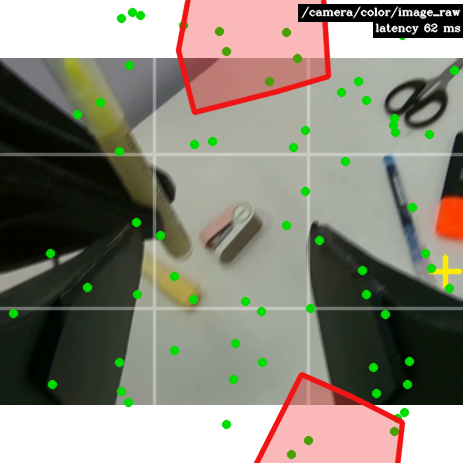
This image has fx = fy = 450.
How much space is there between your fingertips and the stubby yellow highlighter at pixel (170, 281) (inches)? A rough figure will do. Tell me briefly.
About 13 inches from the stubby yellow highlighter at pixel (170, 281).
